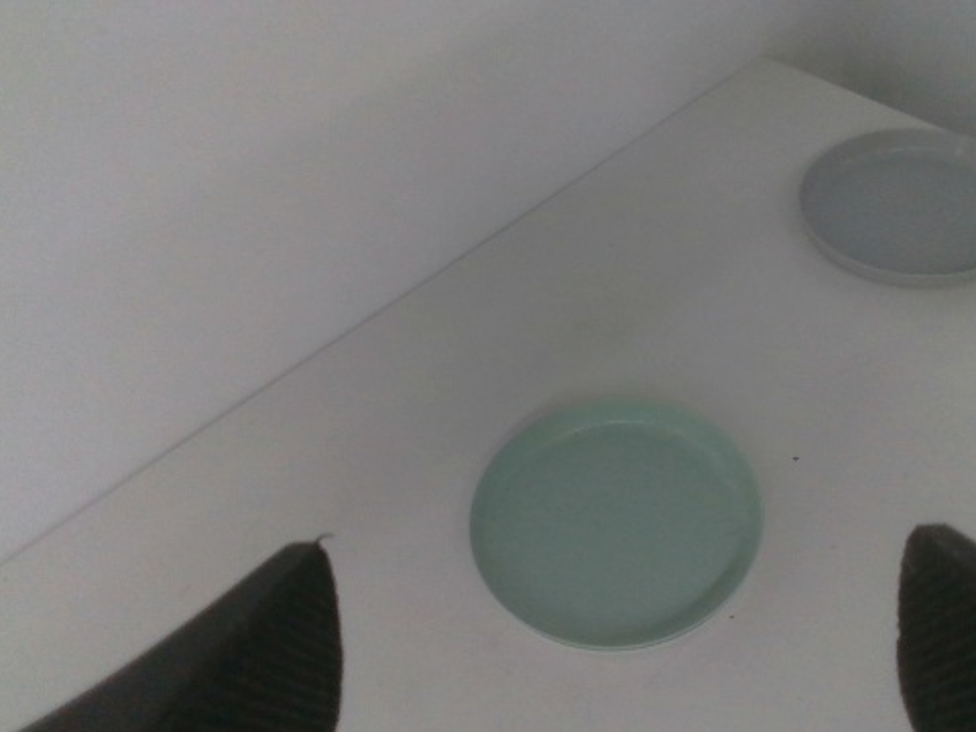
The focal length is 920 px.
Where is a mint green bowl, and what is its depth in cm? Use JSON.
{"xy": [617, 515], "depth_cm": 60.5}
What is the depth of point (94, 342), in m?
0.605
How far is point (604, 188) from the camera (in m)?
0.844
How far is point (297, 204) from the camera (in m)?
0.659
